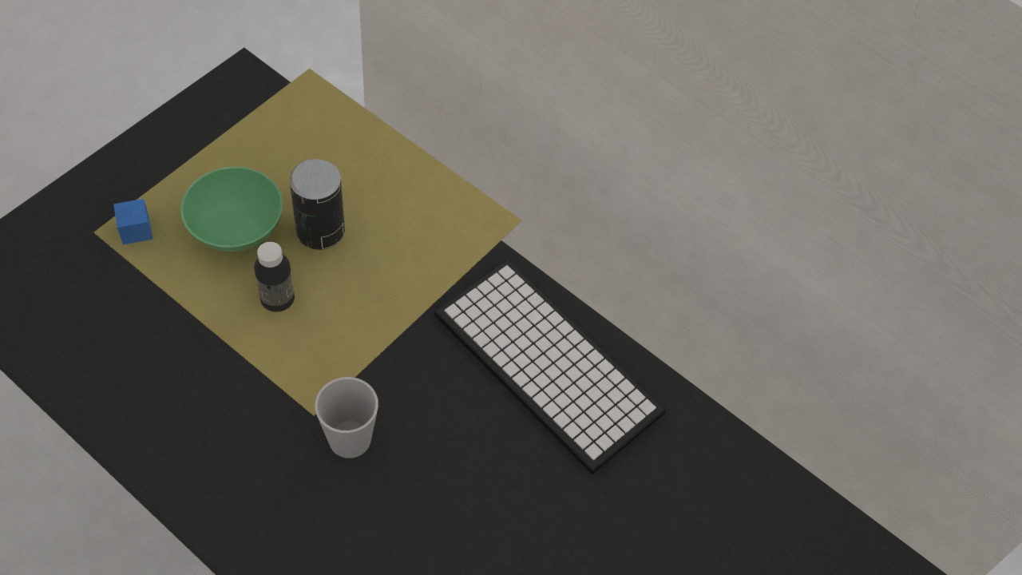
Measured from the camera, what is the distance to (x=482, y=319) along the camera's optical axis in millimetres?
1644

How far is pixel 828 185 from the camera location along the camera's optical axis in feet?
5.257

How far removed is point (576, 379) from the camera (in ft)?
5.274

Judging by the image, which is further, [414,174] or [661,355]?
[661,355]

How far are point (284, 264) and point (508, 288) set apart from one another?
0.296 m

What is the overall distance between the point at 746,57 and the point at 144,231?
819 millimetres

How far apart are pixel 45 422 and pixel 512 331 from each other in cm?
121.4

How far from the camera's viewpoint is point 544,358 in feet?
5.309

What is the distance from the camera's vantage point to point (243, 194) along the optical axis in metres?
1.731

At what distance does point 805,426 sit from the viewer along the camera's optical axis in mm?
1991

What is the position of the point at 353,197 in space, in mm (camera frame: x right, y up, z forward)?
(-221, 126, 1757)

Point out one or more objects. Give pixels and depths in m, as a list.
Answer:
- bottle [274,278]: 1.585 m
- bowl [231,208]: 1.728 m

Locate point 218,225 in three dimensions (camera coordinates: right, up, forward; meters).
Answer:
(-0.399, 0.084, 1.712)

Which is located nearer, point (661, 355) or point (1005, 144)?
point (1005, 144)

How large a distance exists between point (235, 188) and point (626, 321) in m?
0.748

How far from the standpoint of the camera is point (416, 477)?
60.44 inches

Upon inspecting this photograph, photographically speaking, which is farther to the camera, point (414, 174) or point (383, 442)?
point (414, 174)

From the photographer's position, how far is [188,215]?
1.684 meters
